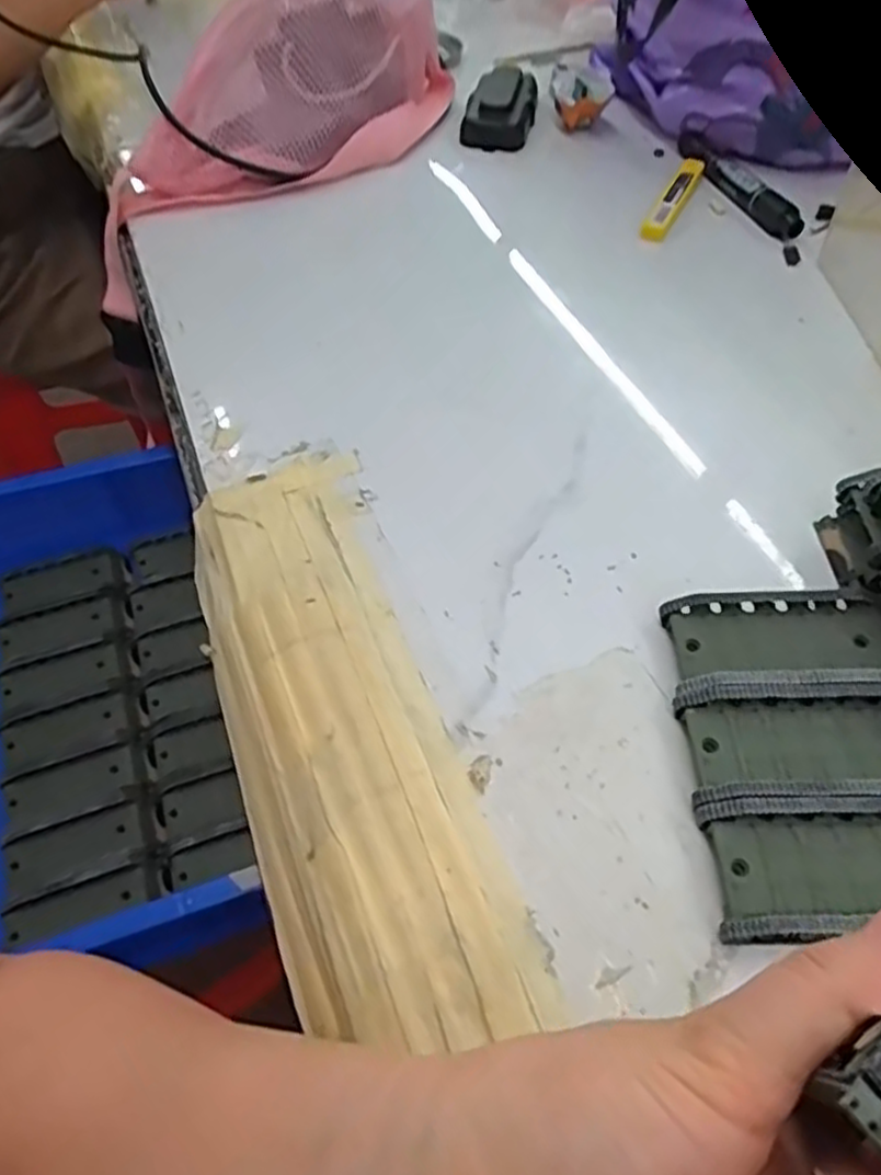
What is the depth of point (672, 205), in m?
0.542
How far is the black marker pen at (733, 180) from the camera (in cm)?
55.2
